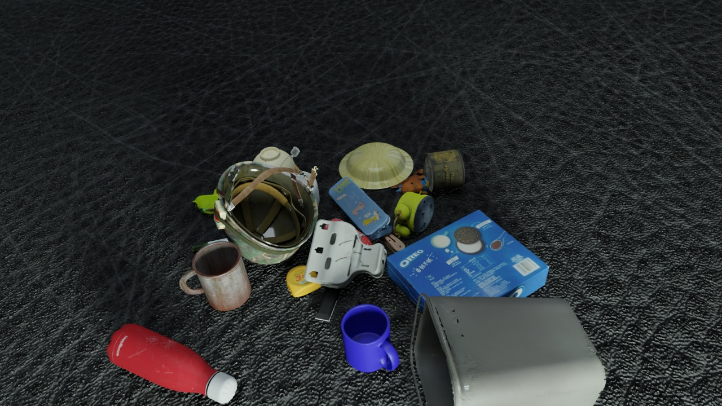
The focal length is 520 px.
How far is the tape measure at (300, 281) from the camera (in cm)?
101.0
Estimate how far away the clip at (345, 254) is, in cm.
98.9
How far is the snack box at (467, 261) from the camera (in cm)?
98.5
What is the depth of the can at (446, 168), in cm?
118.8
